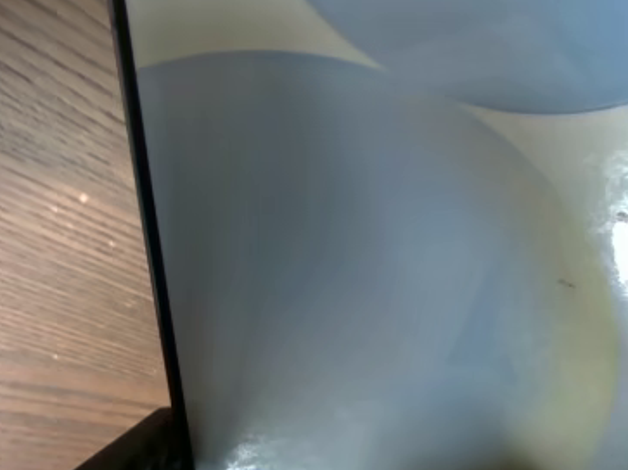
Is the spot at pixel (x=64, y=127) set back farther from the camera than the spot at pixel (x=601, y=222)? Answer yes or no. -> yes
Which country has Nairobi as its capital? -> Nairobi is the capital of Kenya.
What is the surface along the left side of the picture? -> It is a brown surface with a wood grain pattern.
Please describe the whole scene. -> A shiny flat item with a dark edge fills most of the view, showing large rounded grey-blue shapes against a pale cream background. Brown wood grain is visible beside it. Bright reflections show on the glossy face, and something dark pokes in at the lower left.
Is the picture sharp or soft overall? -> Rather soft, with some glare
